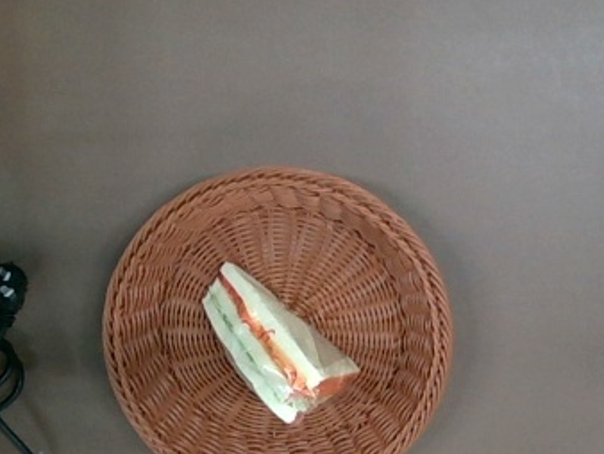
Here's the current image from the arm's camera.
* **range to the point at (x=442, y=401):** 0.638m
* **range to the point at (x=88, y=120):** 0.624m
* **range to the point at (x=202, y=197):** 0.573m
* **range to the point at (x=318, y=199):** 0.584m
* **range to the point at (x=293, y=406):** 0.519m
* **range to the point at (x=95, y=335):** 0.651m
